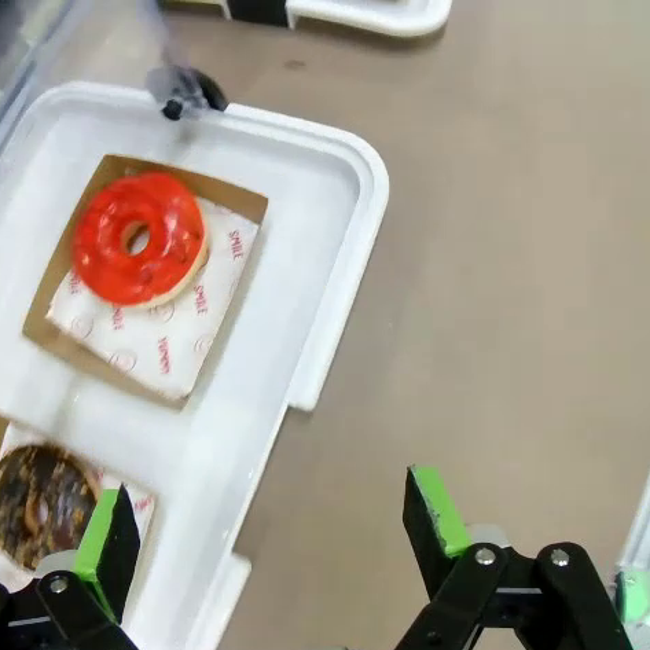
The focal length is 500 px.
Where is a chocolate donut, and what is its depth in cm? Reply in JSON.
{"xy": [41, 488], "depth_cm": 29.8}
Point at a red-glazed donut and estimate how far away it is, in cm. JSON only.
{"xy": [154, 202], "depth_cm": 30.7}
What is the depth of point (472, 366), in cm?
29.9
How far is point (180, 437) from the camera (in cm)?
31.7
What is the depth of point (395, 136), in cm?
33.2
